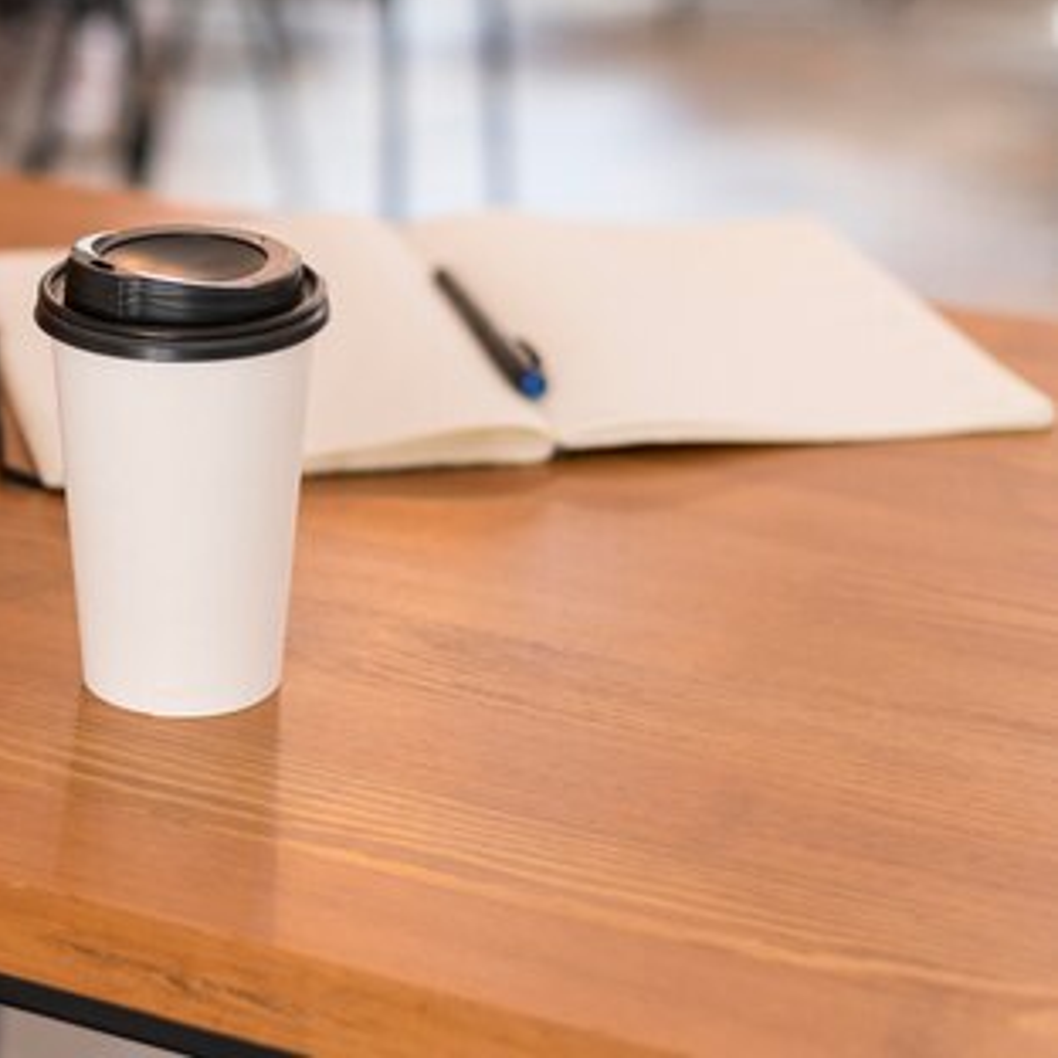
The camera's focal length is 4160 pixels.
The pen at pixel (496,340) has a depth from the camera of 1.55 m.
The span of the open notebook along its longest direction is 0.40 m.
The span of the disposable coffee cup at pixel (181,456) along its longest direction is 0.15 m.
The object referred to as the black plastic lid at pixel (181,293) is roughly 0.09 m long.
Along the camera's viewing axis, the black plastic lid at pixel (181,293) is 1.24 m out.
